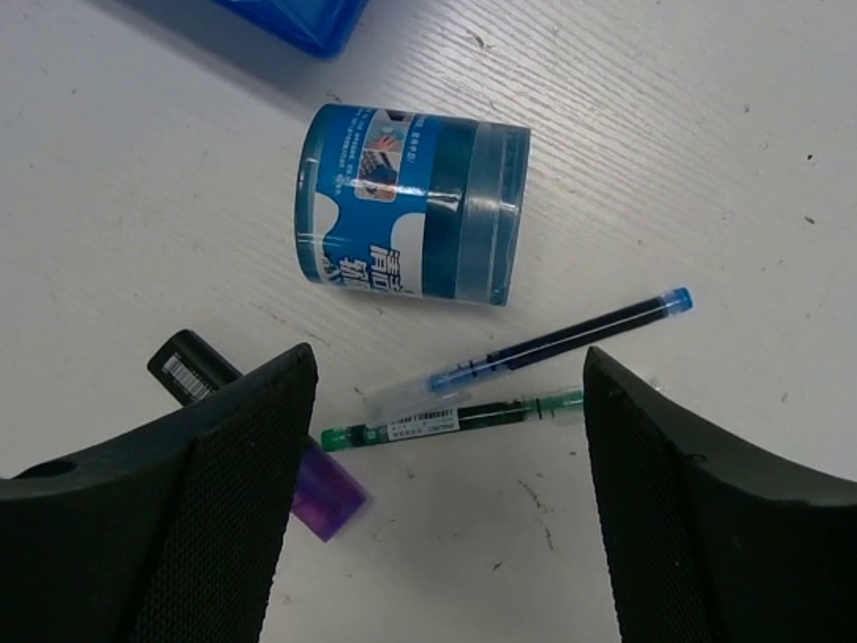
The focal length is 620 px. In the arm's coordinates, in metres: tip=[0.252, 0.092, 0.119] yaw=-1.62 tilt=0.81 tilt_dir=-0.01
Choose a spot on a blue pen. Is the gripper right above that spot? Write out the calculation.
Blue pen: pixel (560, 337)
Going straight down, the gripper lands at: (467, 310)
Gap right in the image ≈ 0.039 m
Gap up in the image ≈ -0.011 m
Image right, in the arm's axes = (cos(yaw), sin(yaw)) = (cos(-1.62), sin(-1.62)) = (-0.049, -0.999)
Image up, in the arm's axes = (-sin(yaw), cos(yaw)) = (0.999, -0.049)
Move = gap right × image right + gap up × image up = 0.039 × (-0.049, -0.999) + (-0.011) × (0.999, -0.049) = (-0.013, -0.038) m
New position = tip + move = (0.252, 0.092) + (-0.013, -0.038) = (0.239, 0.054) m
Length of the move = √((-0.013)² + (-0.038)²) = 0.040 m
Lined up (within 0.02 m)? 0.040 ≥ 0.02, so no
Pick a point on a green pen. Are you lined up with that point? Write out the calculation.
Green pen: pixel (457, 417)
Going straight down, the gripper lands at: (467, 310)
Gap right in the image ≈ -0.004 m
Gap up in the image ≈ -0.045 m
Image right, in the arm's axes = (cos(yaw), sin(yaw)) = (cos(-1.62), sin(-1.62)) = (-0.049, -0.999)
Image up, in the arm's axes = (-sin(yaw), cos(yaw)) = (0.999, -0.049)
Move = gap right × image right + gap up × image up = -0.004 × (-0.049, -0.999) + (-0.045) × (0.999, -0.049) = (-0.045, 0.006) m
New position = tip + move = (0.252, 0.092) + (-0.045, 0.006) = (0.207, 0.098) m
Length of the move = √((-0.045)² + 0.006²) = 0.045 m
Lined up (within 0.02 m)? 0.045 ≥ 0.02, so no
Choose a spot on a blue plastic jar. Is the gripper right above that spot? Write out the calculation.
Blue plastic jar: pixel (415, 203)
Going straight down, the gripper lands at: (467, 310)
Gap right in the image ≈ -0.014 m
Gap up in the image ≈ 0.039 m
Image right, in the arm's axes = (cos(yaw), sin(yaw)) = (cos(-1.62), sin(-1.62)) = (-0.049, -0.999)
Image up, in the arm's axes = (-sin(yaw), cos(yaw)) = (0.999, -0.049)
Move = gap right × image right + gap up × image up = -0.014 × (-0.049, -0.999) + 0.039 × (0.999, -0.049) = (0.040, 0.012) m
New position = tip + move = (0.252, 0.092) + (0.040, 0.012) = (0.292, 0.104) m
Length of the move = √(0.040² + 0.012²) = 0.042 m
Lined up (within 0.02 m)? 0.042 ≥ 0.02, so no
